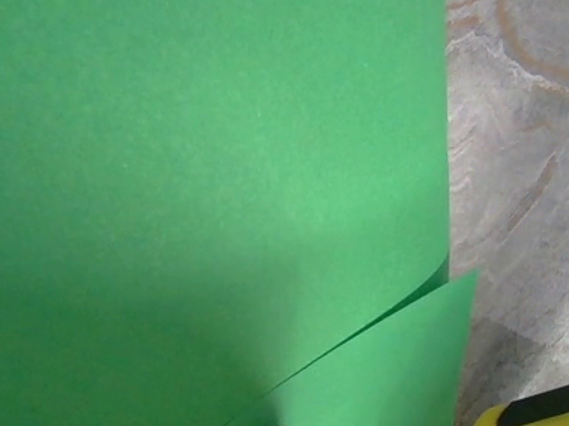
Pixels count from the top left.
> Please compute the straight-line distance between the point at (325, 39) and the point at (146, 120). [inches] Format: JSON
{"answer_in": 1.1}
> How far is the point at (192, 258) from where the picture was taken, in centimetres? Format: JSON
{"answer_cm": 7.2}
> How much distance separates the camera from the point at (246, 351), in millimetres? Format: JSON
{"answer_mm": 82}
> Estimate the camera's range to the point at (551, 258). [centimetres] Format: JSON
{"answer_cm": 16.1}
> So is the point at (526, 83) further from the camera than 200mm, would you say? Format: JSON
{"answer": false}
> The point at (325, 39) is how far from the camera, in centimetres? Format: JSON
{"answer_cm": 8.0}
